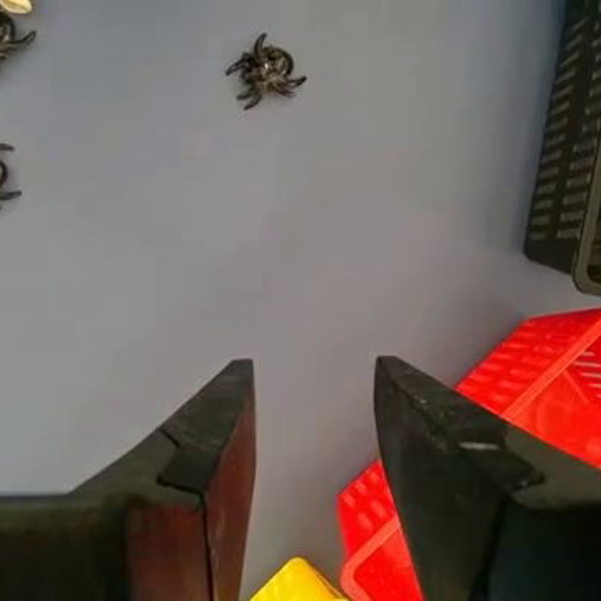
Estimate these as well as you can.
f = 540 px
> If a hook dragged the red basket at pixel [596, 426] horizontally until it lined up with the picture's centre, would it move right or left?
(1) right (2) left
(2)
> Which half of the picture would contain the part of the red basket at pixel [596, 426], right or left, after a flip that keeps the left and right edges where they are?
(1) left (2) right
(2)
